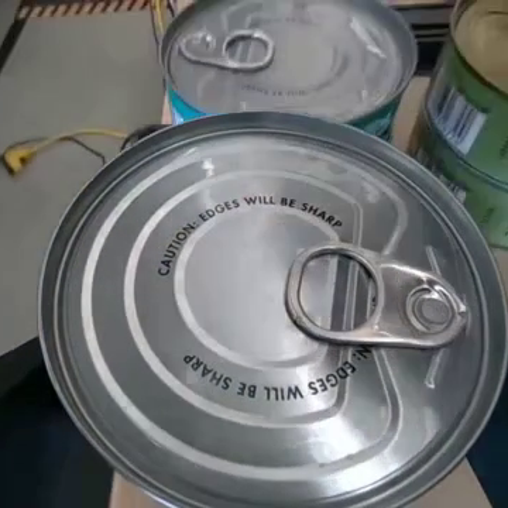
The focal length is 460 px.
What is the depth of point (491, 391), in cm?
7.6
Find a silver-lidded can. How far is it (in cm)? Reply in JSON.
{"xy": [275, 305], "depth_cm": 8.3}
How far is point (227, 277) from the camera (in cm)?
8.5
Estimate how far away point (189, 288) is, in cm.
8.4
